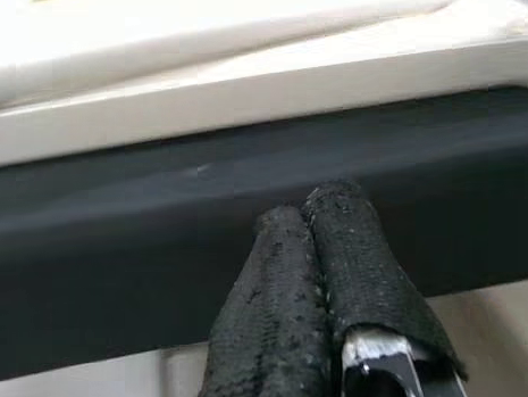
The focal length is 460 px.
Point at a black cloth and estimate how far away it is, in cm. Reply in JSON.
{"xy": [268, 356], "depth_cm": 5.7}
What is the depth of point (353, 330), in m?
0.06
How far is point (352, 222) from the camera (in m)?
0.08
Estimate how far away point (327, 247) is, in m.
0.07
